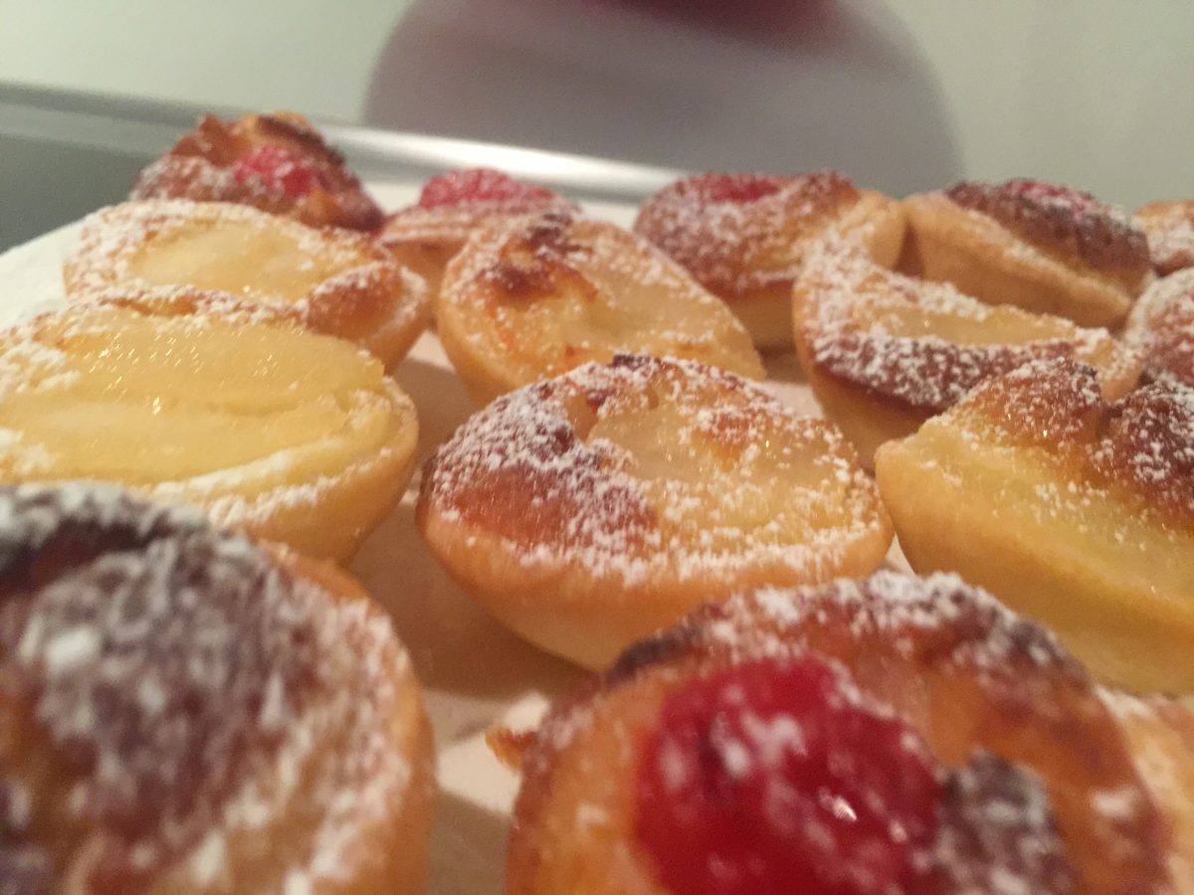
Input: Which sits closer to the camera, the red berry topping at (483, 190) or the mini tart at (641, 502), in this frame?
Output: the mini tart
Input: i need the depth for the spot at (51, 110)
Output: about 34.8 cm
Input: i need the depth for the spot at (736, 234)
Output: about 26.5 cm
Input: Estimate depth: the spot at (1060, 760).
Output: about 16.2 cm
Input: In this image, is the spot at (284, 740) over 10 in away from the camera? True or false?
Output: false
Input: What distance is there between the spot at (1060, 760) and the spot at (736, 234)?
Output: about 12.8 cm
